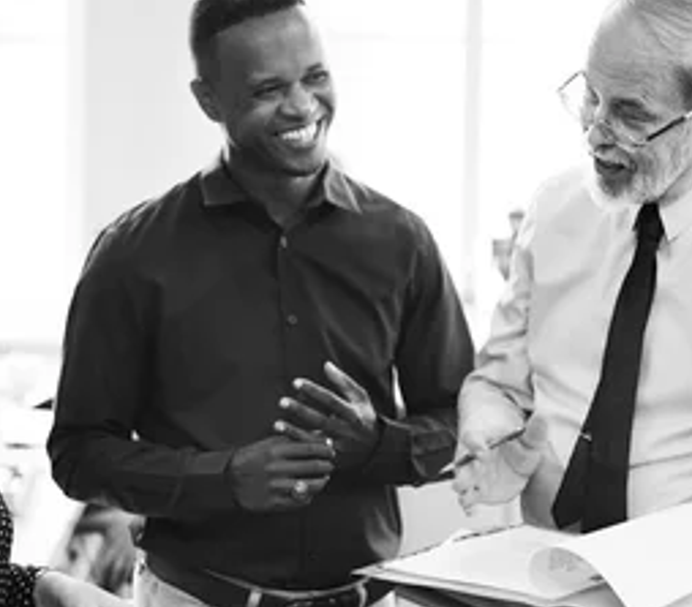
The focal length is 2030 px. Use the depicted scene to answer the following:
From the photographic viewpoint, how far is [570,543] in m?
2.07

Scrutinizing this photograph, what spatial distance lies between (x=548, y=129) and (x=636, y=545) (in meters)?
3.37

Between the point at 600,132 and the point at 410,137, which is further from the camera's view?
the point at 410,137

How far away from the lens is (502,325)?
240cm

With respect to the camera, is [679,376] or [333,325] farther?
[333,325]

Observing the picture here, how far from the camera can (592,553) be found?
198 centimetres

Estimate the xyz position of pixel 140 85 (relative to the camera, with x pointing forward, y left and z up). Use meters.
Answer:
(4.99, 0.50, 0.53)

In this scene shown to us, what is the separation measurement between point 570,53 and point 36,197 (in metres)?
1.45

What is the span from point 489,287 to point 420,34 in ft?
2.32

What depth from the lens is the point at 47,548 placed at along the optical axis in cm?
357

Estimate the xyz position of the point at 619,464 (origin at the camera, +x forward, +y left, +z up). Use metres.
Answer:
(2.17, -0.29, -0.17)

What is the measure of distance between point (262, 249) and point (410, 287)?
0.73ft

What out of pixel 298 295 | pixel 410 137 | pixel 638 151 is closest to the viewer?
pixel 638 151

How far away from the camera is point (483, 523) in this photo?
173 inches

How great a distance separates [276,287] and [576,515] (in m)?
0.61

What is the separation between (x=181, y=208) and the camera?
106 inches

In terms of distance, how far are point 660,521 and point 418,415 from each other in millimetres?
729

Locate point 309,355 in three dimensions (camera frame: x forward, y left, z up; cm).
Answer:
(264, 5, -7)

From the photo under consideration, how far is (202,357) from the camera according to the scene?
262 centimetres

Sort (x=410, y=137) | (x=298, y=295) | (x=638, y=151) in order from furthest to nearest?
(x=410, y=137), (x=298, y=295), (x=638, y=151)

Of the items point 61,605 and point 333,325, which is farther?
point 333,325

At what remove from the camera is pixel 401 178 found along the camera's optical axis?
5.33 m

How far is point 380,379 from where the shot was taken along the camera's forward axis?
2.71m
